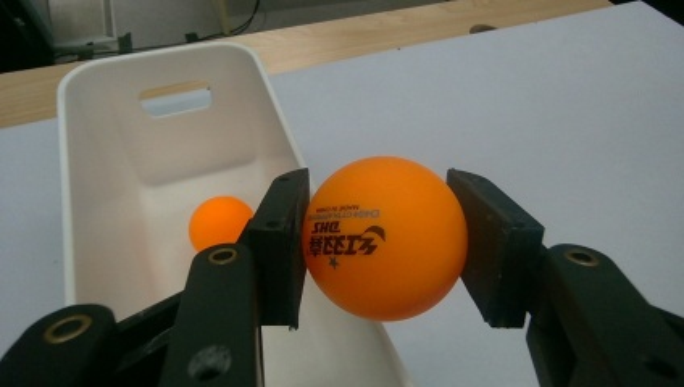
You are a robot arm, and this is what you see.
Please report the distance between the lens and the surface at column 296, row 282. -> 3.2 inches
Where in the image can you see the bin? -> column 104, row 162
